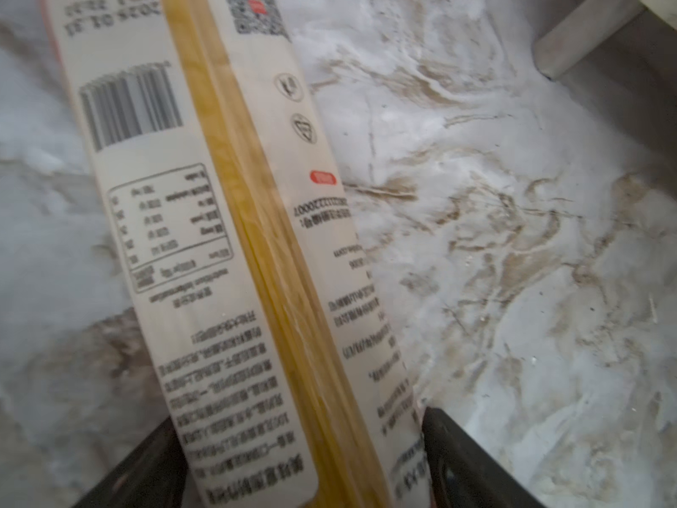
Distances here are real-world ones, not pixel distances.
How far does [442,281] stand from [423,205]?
0.036 meters

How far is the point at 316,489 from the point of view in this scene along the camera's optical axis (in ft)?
0.223

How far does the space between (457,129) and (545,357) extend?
12.2 centimetres

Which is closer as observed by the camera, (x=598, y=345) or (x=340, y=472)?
(x=340, y=472)

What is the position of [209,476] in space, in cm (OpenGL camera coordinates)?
(-3.2, -5.1, -6.4)

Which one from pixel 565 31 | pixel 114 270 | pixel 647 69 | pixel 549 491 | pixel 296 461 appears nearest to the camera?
pixel 296 461

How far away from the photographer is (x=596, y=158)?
214 millimetres

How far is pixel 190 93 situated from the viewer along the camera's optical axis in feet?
0.267

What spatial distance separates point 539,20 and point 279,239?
0.254m

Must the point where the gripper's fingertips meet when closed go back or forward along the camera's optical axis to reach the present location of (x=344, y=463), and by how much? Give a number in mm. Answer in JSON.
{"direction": "back", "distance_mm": 19}

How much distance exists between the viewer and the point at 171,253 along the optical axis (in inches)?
2.76

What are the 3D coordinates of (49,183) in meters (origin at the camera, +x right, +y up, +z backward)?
(-0.098, 0.022, -0.087)

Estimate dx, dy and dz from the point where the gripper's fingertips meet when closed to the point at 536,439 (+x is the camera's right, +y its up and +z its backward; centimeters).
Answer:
(10.6, -2.9, -5.5)

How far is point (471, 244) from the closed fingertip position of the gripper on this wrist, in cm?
11.8

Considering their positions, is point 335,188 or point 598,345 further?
point 598,345

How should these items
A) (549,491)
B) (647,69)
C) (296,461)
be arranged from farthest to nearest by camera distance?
(647,69), (549,491), (296,461)

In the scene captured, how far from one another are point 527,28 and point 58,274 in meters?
0.292

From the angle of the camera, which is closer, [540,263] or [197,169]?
[197,169]

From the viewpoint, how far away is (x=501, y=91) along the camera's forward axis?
19.0cm

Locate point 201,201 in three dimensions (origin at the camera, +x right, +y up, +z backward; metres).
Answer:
(-0.038, 0.013, -0.075)

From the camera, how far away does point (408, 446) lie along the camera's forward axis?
8.5 cm

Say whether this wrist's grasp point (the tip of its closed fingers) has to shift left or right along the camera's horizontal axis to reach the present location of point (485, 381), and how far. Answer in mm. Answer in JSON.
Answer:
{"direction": "right", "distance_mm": 80}

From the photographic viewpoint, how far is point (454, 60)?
0.589 feet

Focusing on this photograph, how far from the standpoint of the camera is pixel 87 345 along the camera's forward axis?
0.082m

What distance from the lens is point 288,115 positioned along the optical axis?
0.306ft

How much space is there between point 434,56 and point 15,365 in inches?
8.86

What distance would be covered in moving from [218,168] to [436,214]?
0.358ft
